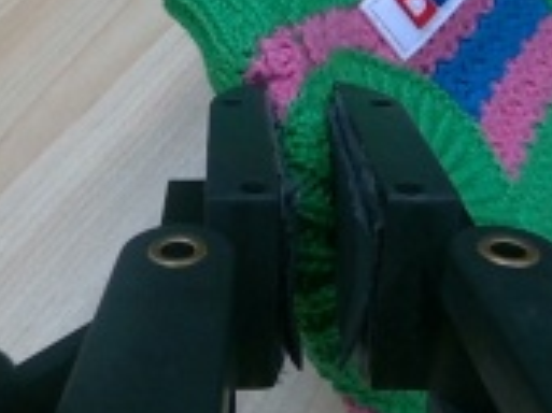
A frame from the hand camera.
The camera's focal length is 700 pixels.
Input: What is the depth value of the spot at (385, 137)?
Output: 0.090 m.
Input: Give me the depth of the spot at (489, 24).
Output: 0.146 m.
Input: Tell me how far it is between the spot at (385, 137) and the spot at (447, 308).
Output: 0.025 m.
Input: Tell me which of the spot at (376, 256) and the spot at (314, 104) sits nearer to the lens.
Output: The spot at (376, 256).
